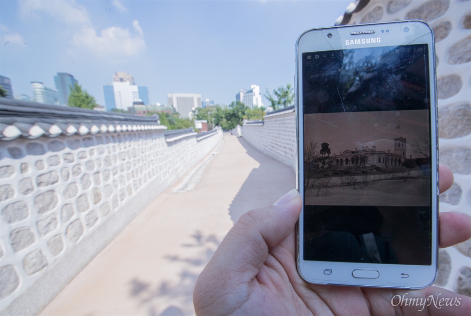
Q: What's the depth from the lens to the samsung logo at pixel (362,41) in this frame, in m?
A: 0.143 metres
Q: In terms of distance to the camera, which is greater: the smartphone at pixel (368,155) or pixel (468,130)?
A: pixel (468,130)
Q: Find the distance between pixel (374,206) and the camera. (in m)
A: 0.141 metres
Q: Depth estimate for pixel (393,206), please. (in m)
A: 0.139 metres
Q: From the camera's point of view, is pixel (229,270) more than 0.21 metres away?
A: no
